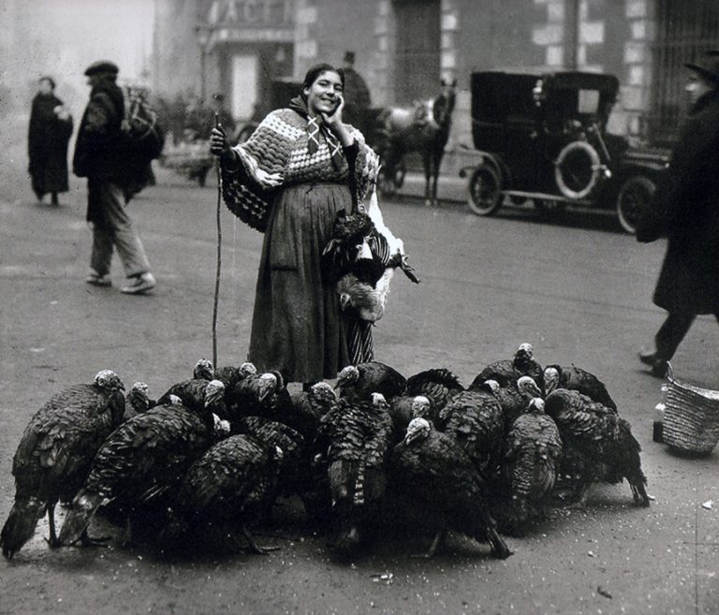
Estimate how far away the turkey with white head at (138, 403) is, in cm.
468.8
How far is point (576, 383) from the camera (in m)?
5.254
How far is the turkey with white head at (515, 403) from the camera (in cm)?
487.1
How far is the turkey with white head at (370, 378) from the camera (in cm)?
494.5
